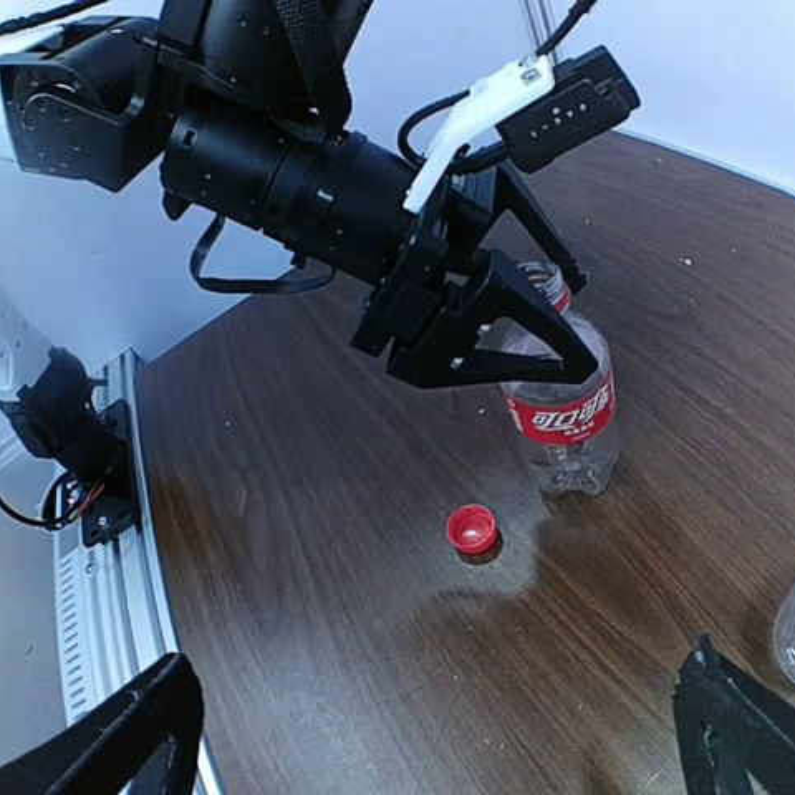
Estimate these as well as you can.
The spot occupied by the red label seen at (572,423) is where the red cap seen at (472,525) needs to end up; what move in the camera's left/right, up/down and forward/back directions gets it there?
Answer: Right by 4.7 cm, up by 6.7 cm, back by 5.9 cm
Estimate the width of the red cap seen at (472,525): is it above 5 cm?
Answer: No
